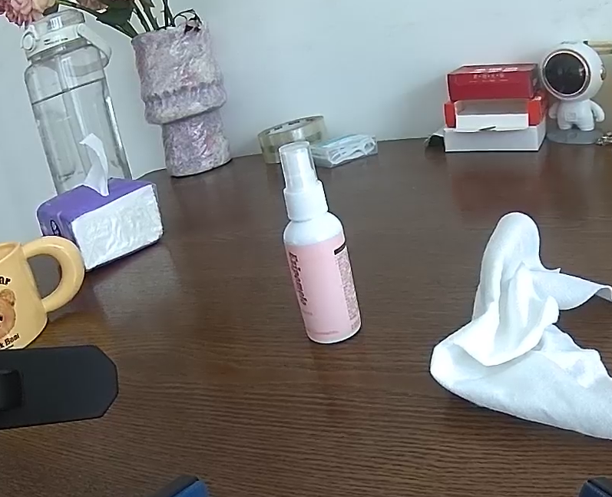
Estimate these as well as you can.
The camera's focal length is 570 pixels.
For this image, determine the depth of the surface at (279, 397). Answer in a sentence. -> That's 11.2 inches.
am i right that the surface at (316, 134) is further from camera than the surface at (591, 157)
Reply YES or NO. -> YES
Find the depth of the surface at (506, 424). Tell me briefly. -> Roughly 8.9 inches from the viewpoint.
